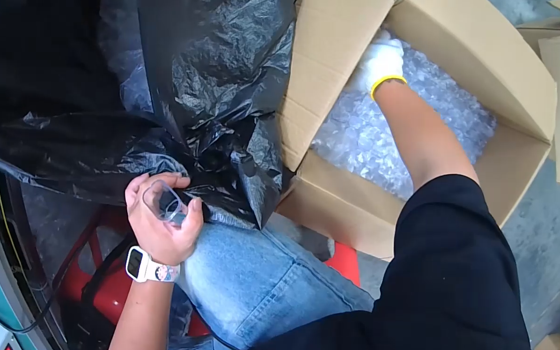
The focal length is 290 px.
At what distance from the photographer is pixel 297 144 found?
47.9 cm

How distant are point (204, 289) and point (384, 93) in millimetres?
407

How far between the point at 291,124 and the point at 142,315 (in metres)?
0.373

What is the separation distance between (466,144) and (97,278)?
1.065m

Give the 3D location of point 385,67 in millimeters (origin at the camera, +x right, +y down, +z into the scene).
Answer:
(188, -200, 478)

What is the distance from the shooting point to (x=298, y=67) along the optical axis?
478mm

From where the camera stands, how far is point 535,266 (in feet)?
3.538

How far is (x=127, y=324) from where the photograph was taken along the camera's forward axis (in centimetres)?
29.4

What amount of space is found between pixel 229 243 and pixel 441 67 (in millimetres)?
616

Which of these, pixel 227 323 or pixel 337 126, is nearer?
pixel 227 323

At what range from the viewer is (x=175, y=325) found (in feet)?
2.156

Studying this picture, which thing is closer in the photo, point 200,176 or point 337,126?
point 200,176

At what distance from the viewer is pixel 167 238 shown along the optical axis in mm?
324

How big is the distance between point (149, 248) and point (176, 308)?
47.2 cm

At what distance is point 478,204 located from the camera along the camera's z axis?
248 millimetres

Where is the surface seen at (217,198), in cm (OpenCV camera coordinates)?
(-8.2, 3.0, 37.1)

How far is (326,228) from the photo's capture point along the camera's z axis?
2.042ft

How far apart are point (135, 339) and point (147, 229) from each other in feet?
0.465

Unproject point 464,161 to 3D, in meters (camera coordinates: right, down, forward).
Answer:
(0.221, -0.020, 0.297)

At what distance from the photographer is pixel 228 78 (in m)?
0.432
